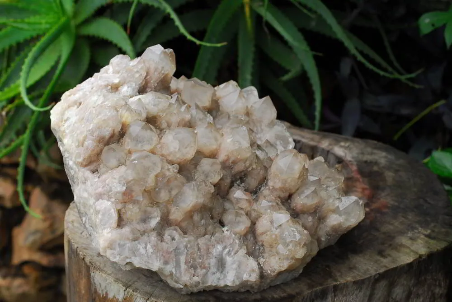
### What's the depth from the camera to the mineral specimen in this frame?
About 447 millimetres.

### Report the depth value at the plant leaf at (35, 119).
About 652 millimetres.

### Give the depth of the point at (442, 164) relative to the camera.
About 563 millimetres.

